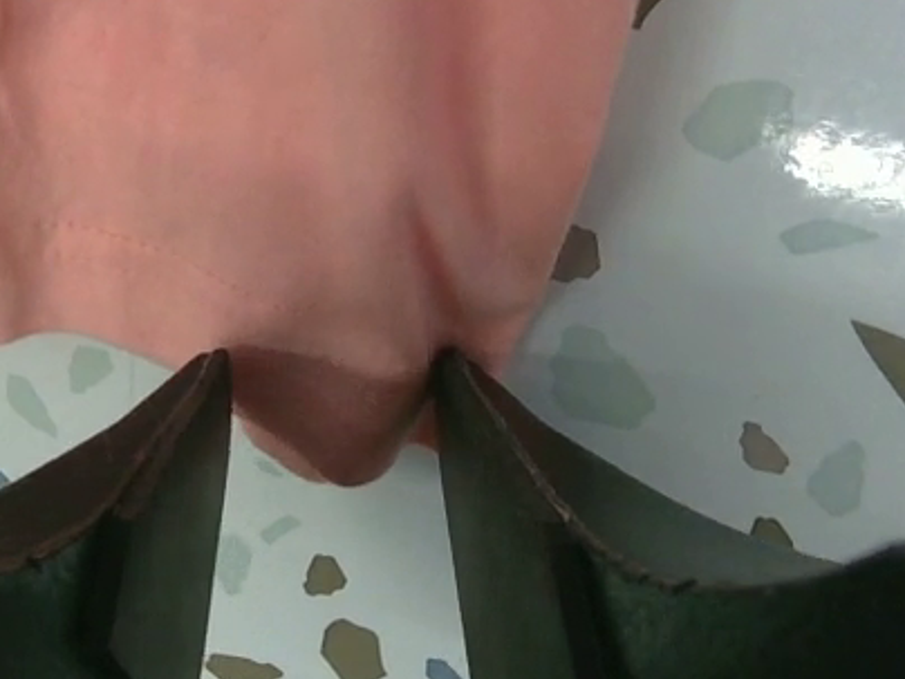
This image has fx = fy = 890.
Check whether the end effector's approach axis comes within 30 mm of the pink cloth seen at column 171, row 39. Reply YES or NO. NO.
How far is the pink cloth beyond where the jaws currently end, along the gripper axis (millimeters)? 28
